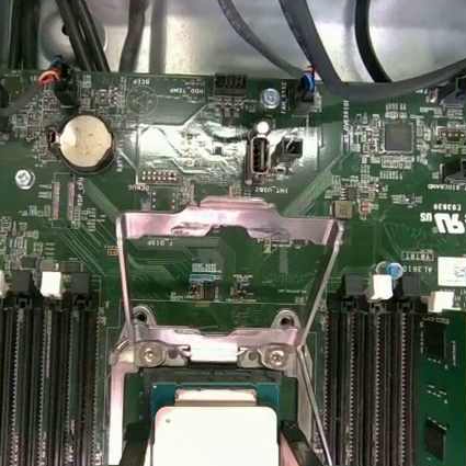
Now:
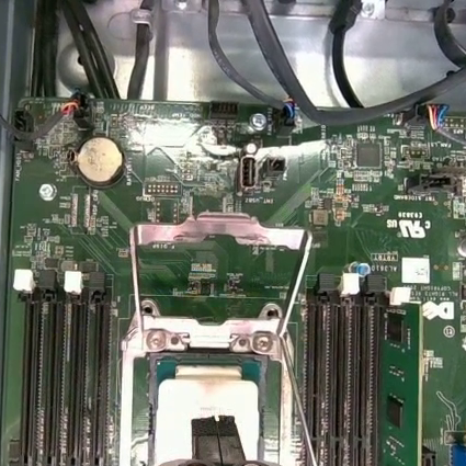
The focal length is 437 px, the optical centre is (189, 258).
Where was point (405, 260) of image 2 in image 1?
[441, 259]
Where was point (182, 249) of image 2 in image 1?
[182, 246]
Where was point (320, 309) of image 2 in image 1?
[344, 317]
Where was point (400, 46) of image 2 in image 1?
[432, 14]
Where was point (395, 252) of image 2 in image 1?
[430, 251]
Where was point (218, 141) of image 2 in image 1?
[224, 121]
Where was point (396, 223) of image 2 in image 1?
[431, 216]
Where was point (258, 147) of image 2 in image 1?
[270, 127]
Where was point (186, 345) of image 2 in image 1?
[187, 359]
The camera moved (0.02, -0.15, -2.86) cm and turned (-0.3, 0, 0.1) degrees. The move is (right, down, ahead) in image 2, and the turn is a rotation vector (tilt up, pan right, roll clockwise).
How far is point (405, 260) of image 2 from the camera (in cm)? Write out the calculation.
In image 1: (441, 259)
Lens distortion: small
With the camera's turn undone = (441, 259) rotated by (0.3, 0, -0.1) degrees = (441, 256)
Shift in x = 441 - 405 = 36 px
Pixels from centre = 441 - 189 = 252 px
Depth = (focal length * move right - pixels from centre * move ahead) / shift = (437 * 0.02 - 252 * (-2.86)) / 36 = (8.74 - (-720.72)) / 36 = 729.46 / 36 = 20.3 cm
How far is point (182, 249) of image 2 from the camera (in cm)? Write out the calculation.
In image 1: (182, 246)
Lens distortion: small
With the camera's turn undone = (182, 246) rotated by (0.3, 0, -0.1) degrees = (182, 244)
Shift in y = 244 - 249 = -5 px, too small to triangulate
Estimated depth: about 19.6 cm
